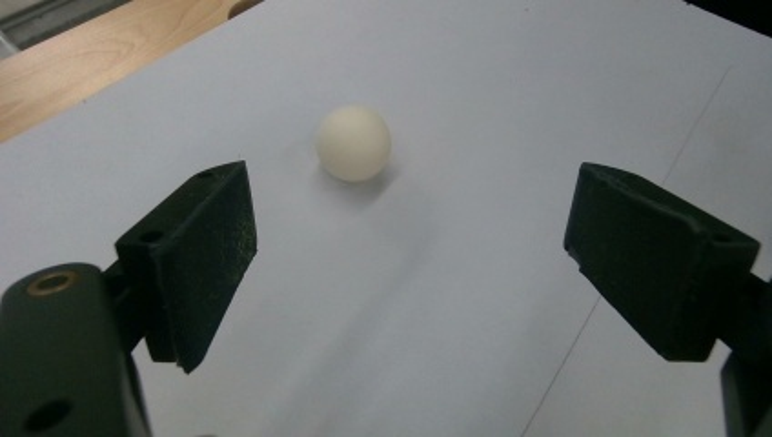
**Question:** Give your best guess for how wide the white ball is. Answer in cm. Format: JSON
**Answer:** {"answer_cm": 3.7}

